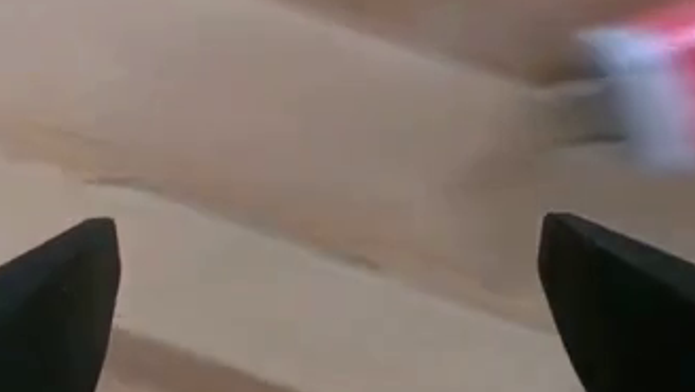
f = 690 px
1. So is the surface at 560,267 further from the camera than 7.5cm, would you say?
Options: Yes | No
Yes
2. Where along the depth axis is the surface at 295,204, counting from the camera?
Options: 16.5cm | 32.4cm
16.5cm
3. How far apart, point to point, are the surface at 295,204 and the surface at 9,26?
Options: 8.0cm | 3.7cm | 17.2cm | 1.7cm
8.0cm
4. Estimate how far from the lens the surface at 533,259 is.
Options: 54.4cm | 17.2cm | 30.6cm
17.2cm
5. Estimate how far from the lens the surface at 443,5 is.
Options: 3.4cm | 15.4cm | 7.2cm
15.4cm
6. How far is the surface at 125,274 from me, looking through this camera?
Options: 16.8cm | 36.8cm | 3.5cm | 7.6cm
16.8cm
